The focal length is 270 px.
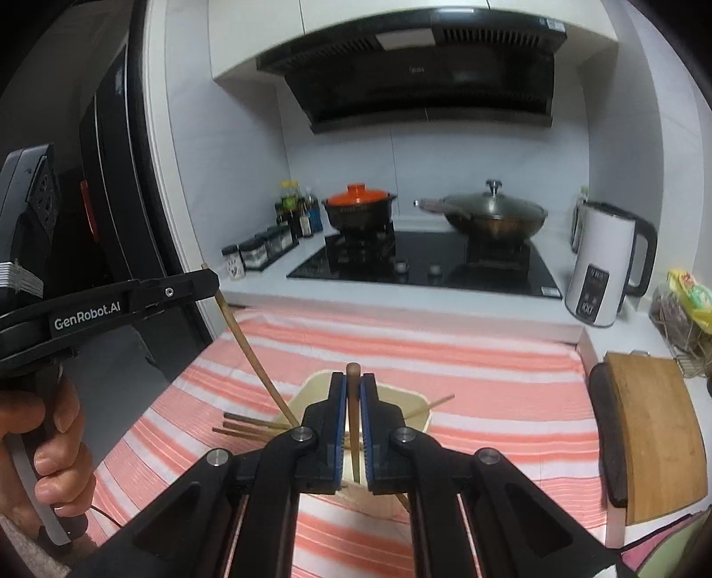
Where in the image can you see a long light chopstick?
[253,355]

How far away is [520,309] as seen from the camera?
1.657 ft

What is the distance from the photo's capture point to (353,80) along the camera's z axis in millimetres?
660

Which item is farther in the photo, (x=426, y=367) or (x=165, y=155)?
(x=165, y=155)

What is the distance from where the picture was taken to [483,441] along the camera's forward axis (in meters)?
0.34

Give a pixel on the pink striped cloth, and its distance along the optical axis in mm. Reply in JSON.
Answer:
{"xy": [488, 355], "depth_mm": 481}

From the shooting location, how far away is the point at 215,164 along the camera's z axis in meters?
0.73

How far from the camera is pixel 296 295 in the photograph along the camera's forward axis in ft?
2.25

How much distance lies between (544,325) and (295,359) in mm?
531

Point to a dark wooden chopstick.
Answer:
[353,400]

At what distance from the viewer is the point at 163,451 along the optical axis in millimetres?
368

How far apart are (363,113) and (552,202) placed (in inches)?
30.33

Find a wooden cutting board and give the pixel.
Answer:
[654,431]

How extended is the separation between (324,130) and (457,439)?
1.08m

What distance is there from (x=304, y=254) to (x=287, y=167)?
0.48 meters

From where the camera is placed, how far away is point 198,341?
0.93 meters

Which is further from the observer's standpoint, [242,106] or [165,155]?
[242,106]

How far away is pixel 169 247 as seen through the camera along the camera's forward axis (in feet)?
2.26

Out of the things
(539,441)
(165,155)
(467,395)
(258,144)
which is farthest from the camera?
(258,144)

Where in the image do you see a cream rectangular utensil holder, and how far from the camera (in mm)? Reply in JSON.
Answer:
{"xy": [414, 407], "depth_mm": 296}

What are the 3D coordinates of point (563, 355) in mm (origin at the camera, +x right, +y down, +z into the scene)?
(435, 98, 429)

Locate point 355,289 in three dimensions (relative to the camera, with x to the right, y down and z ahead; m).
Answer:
(0.010, -0.043, 0.675)
